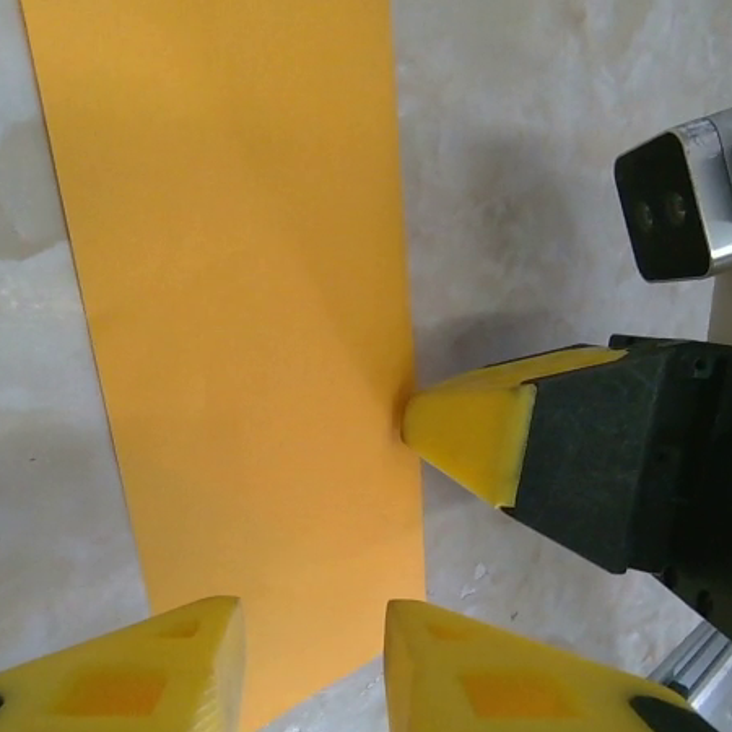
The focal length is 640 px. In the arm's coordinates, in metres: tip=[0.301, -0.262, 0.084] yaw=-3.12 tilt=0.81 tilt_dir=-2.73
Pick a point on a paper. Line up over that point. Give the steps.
Paper: pixel (225, 129)
Spot straight below the gripper: (99, 509)
Offset right in the picture ≈ 0.034 m
Offset up in the picture ≈ 0.086 m
Picture right, in the arm's axes = (cos(yaw), sin(yaw)) = (cos(-3.12), sin(-3.12)) = (-1.000, -0.022)
Picture up, in the arm's axes = (-sin(yaw), cos(yaw)) = (0.022, -1.000)
Move = offset right · picture right + offset up · picture up = 0.034 · (-1.000, -0.022) + 0.086 · (0.022, -1.000) = (-0.032, -0.087) m
New position = tip + move = (0.301, -0.262) + (-0.032, -0.087) = (0.269, -0.349) m
Distance to move = √((-0.032)² + (-0.087)²) = 0.093 m
Lined up already (within 0.02 m)? 0.093 ≥ 0.02, so no
